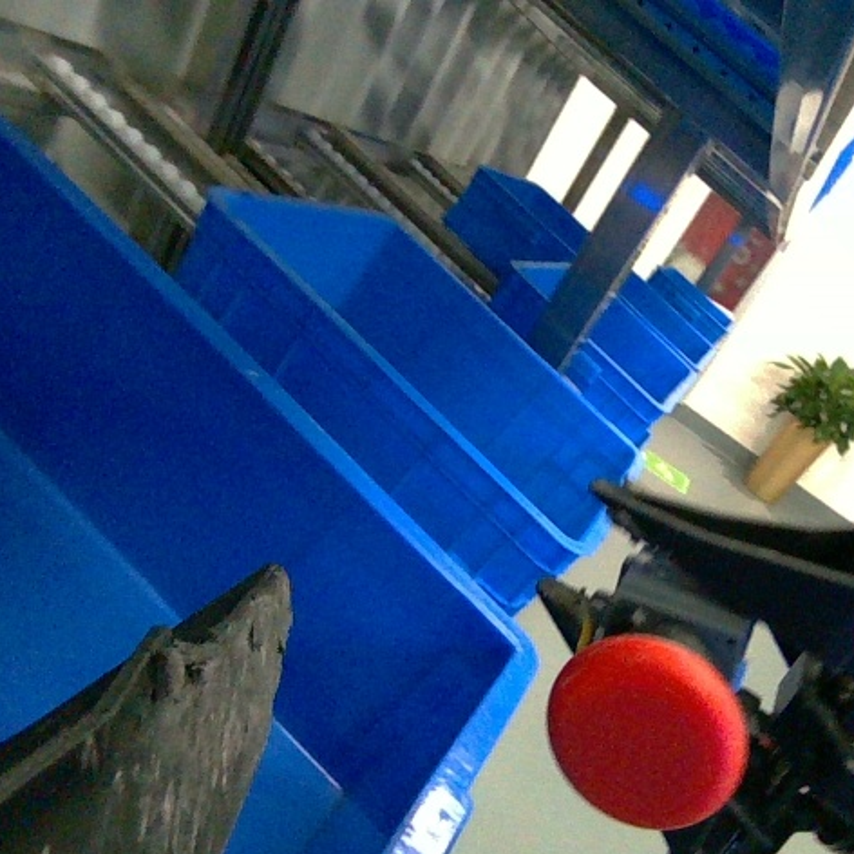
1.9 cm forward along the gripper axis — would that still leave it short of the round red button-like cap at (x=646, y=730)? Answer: Yes
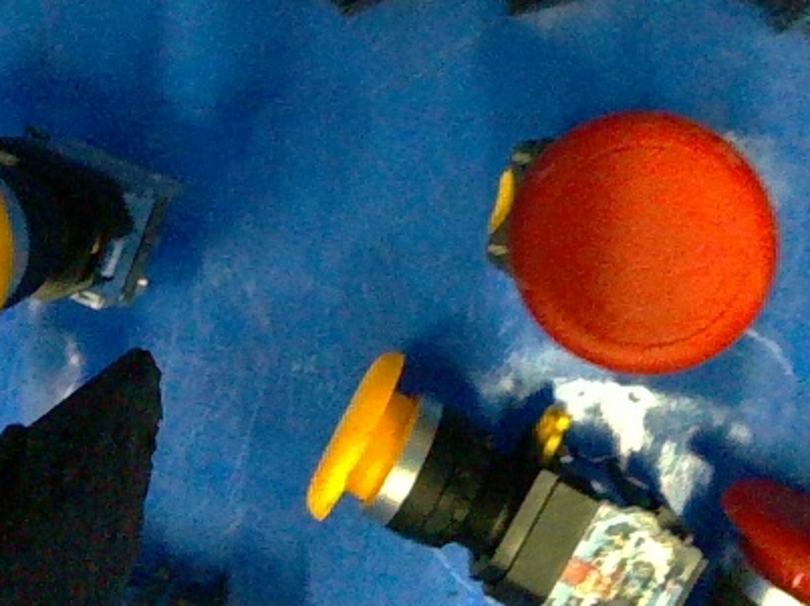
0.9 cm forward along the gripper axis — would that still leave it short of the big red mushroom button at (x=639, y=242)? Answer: Yes
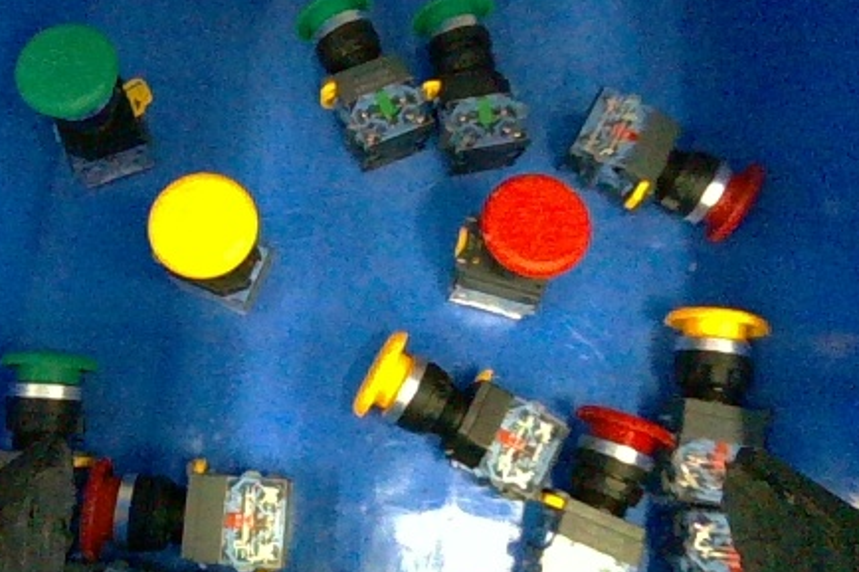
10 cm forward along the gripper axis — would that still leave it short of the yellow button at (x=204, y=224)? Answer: Yes
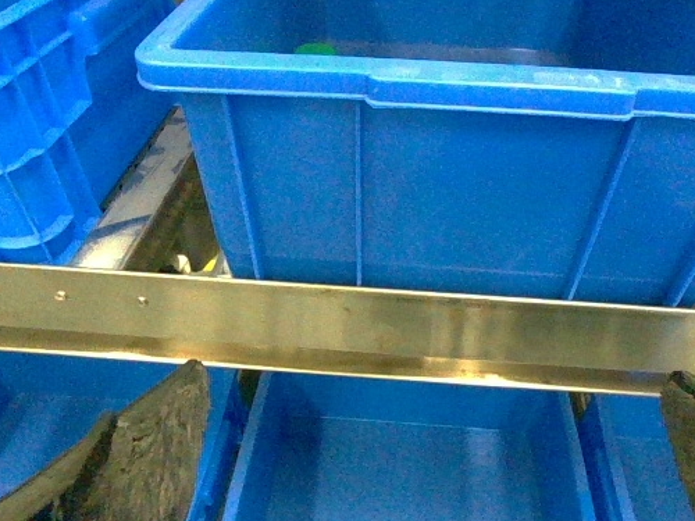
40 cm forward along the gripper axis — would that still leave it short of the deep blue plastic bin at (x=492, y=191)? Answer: No
